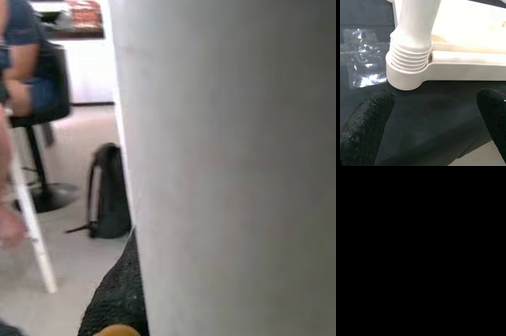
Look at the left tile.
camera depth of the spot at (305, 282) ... 5 centimetres
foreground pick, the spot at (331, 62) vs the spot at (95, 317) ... The spot at (331, 62)
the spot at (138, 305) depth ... 7 centimetres
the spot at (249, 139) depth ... 5 centimetres
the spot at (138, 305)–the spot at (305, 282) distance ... 3 centimetres
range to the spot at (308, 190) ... 5 centimetres
